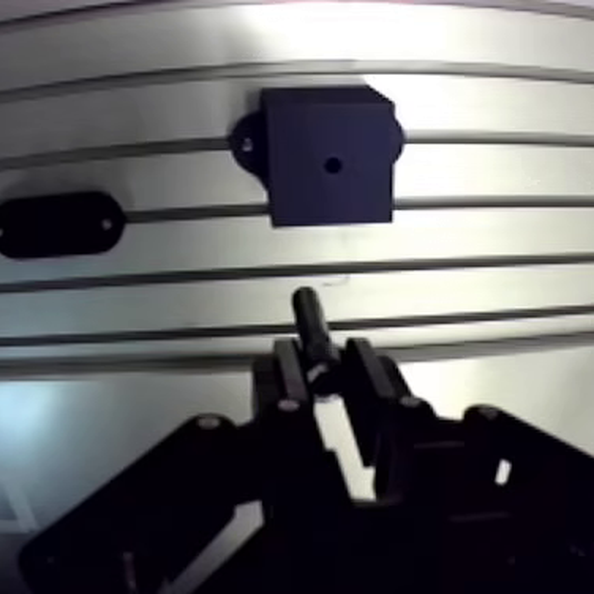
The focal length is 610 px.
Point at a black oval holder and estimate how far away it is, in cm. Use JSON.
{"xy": [54, 223], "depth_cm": 42.0}
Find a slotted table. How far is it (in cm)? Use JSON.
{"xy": [526, 253], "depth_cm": 43.6}
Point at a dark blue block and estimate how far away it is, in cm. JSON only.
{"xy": [327, 155], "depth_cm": 33.7}
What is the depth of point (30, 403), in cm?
50.4
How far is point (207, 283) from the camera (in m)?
0.458
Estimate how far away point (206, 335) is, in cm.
48.4
